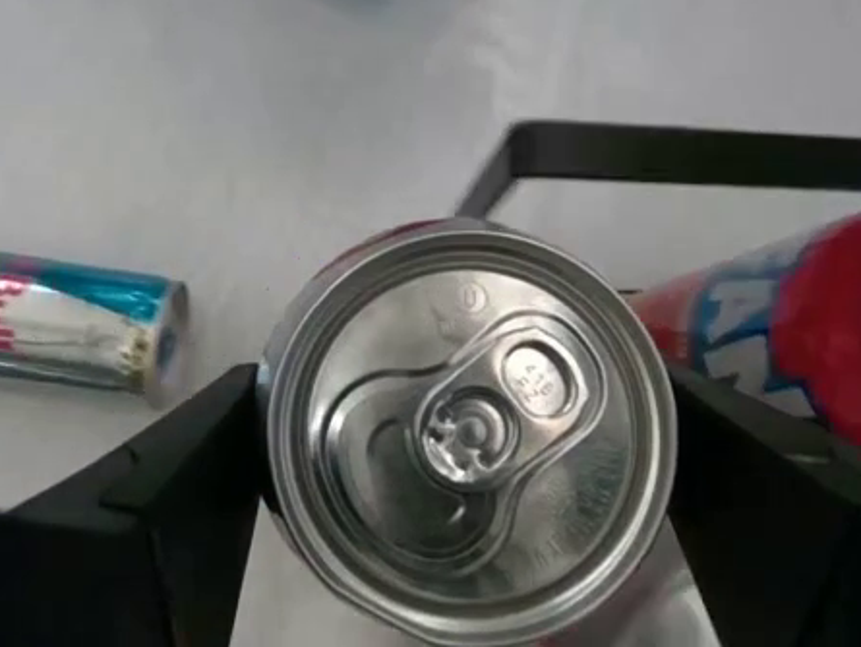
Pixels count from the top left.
The silver Coke can at 467,394 within 1.1 cm of the fingers' ends?
A. No
B. Yes
Answer: A
Is the red can at 850,320 leftward or rightward of the gripper?
A. left
B. right
Answer: B
If the end effector travels 1.2 cm straight along where it's pointed, does it stop short of the red can at 850,320?
A. Yes
B. No
Answer: A
